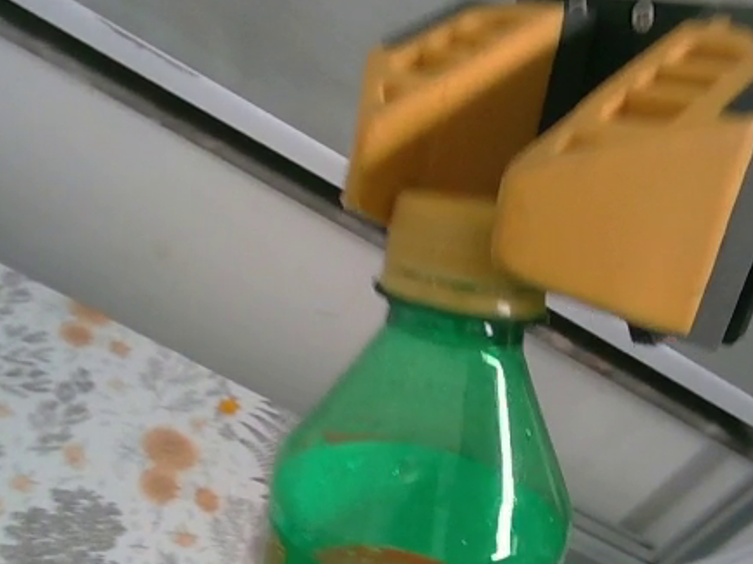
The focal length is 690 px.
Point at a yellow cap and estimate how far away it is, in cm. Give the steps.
Pixel: (443, 257)
Endpoints: (459, 312), (478, 199)
Span in the image = sqrt((478 - 459)^2 + (312 - 199)^2) = 115 px
True span: about 1.8 cm
Distance from the camera = focal length * true span / span in the image = 690 * 1.8 / 115 = 10.8 cm
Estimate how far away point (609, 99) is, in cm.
10.7
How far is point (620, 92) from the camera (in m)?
0.108
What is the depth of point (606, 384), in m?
0.775
